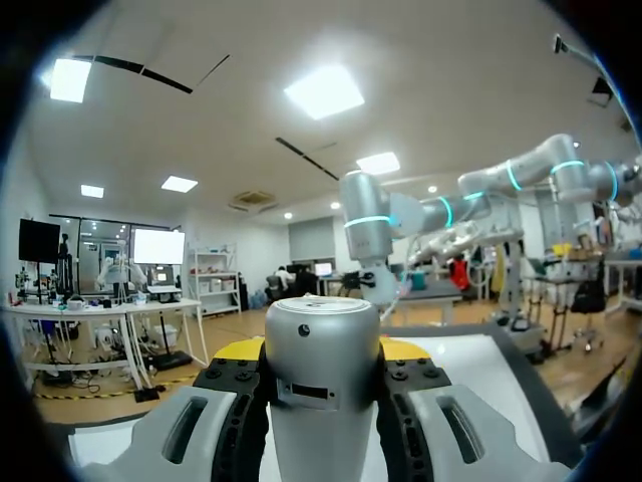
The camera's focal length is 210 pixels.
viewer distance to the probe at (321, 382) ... 2.7 in
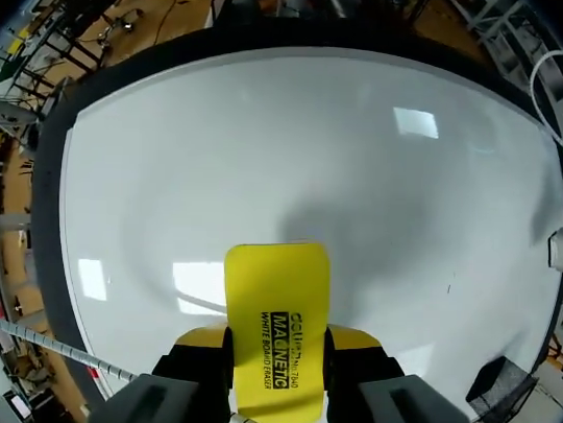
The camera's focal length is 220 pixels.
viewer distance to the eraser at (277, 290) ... 3.6 in
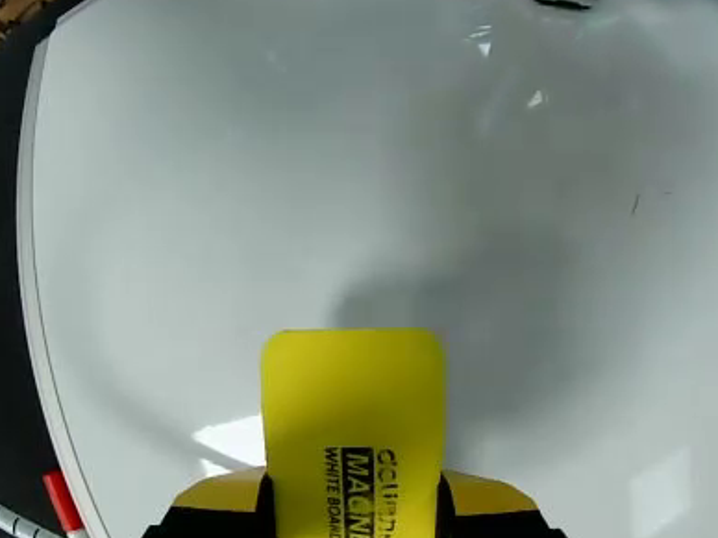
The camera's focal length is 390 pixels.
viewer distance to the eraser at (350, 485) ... 3.5 in
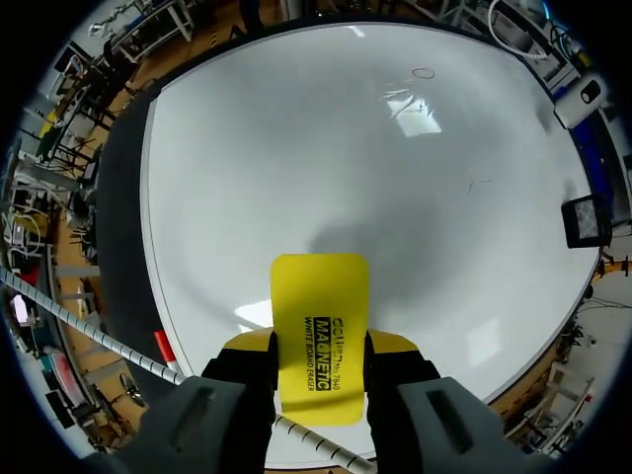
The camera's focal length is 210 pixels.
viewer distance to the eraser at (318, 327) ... 3.6 in
